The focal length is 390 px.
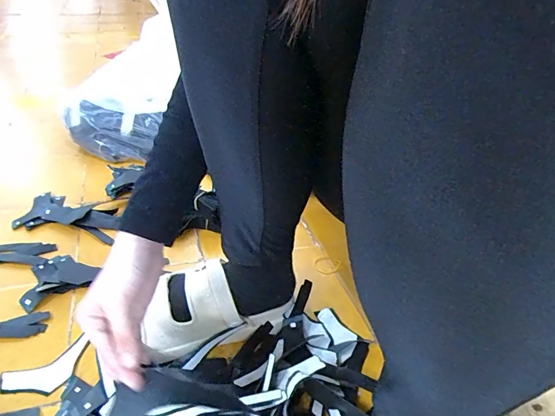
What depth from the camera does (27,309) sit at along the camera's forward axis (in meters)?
0.503

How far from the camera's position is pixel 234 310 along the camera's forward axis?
460 mm

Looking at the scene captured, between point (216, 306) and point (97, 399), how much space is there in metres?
0.170

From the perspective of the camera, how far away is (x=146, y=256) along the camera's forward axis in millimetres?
354

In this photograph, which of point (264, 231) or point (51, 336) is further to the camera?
point (51, 336)

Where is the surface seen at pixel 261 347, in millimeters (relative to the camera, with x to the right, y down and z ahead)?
(-22, 185, 507)

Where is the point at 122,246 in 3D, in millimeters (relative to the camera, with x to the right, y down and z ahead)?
(-144, 36, 345)

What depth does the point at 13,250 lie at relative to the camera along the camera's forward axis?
58.4 cm

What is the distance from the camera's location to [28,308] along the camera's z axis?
50.3 cm

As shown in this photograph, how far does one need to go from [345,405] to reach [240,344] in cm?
14.6

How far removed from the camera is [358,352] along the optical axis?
519 millimetres

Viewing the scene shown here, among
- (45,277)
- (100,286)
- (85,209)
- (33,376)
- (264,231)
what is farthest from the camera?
(85,209)

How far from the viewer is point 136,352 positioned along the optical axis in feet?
1.028

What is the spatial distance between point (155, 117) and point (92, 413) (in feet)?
2.018

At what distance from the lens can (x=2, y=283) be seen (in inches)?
21.09

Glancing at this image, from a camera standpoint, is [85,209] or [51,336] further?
[85,209]

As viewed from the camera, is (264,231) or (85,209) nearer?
(264,231)

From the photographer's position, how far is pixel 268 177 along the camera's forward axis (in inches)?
12.22

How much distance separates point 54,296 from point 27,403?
155mm

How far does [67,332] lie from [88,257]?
14.7cm

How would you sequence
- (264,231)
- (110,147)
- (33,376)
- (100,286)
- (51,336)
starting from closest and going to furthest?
(100,286), (264,231), (33,376), (51,336), (110,147)

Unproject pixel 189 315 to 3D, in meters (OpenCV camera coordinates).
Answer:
(-0.106, 0.129, 0.452)

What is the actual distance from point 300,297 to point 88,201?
1.535ft
